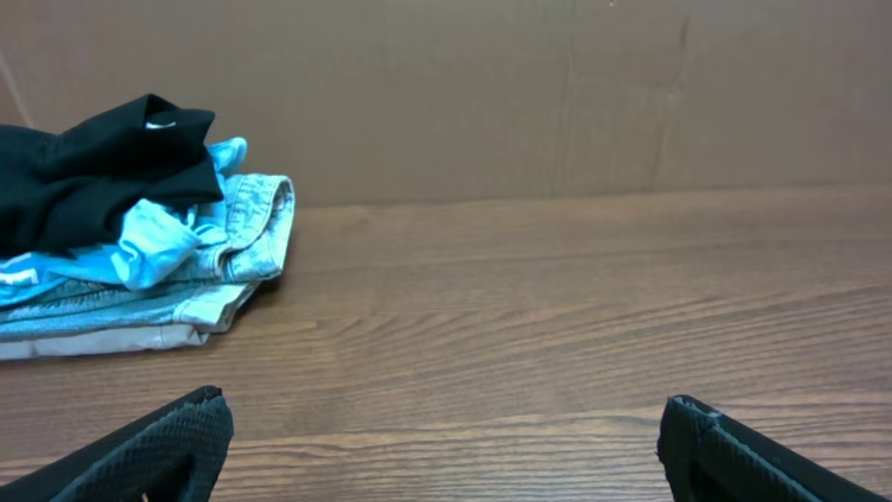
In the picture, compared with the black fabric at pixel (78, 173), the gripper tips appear lower.
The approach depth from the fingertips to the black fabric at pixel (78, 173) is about 10.8 in.
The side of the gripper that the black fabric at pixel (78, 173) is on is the left.
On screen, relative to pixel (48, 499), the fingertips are higher.
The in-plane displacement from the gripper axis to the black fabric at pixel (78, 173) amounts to 11.5 in to the left and 1.1 in down.
